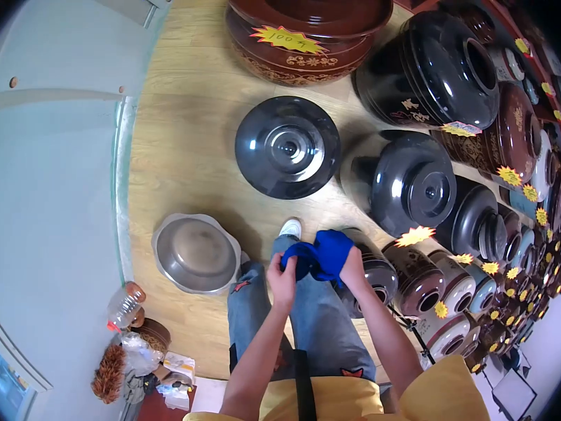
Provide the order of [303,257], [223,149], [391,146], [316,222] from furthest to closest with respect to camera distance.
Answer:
[316,222] → [223,149] → [391,146] → [303,257]

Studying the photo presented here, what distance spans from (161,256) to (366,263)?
87.3 cm

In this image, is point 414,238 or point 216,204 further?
point 216,204

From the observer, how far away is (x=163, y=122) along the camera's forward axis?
77.0 cm

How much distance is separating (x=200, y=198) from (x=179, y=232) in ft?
0.609

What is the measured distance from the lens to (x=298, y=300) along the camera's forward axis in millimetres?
579

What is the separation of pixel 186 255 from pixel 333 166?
742 millimetres

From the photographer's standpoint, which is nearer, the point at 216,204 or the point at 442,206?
the point at 442,206

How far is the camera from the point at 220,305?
989 millimetres

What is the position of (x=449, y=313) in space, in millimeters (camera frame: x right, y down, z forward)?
(867, 503, 748)

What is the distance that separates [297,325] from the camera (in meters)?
0.523

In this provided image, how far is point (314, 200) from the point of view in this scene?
35.48 inches

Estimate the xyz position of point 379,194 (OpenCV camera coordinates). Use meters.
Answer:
(0.276, -0.047, 0.560)

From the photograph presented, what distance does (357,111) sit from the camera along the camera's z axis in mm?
784

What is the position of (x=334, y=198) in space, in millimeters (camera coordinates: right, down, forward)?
(232, -53, 908)

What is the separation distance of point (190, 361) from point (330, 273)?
4.796 ft

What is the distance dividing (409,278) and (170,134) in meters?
1.182

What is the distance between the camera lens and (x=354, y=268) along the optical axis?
0.387 meters

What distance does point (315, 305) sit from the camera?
0.546 m

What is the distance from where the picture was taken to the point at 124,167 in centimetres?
78.1

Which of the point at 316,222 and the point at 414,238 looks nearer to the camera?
the point at 414,238

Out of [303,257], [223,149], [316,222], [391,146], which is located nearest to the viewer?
[303,257]

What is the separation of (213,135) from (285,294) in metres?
0.704
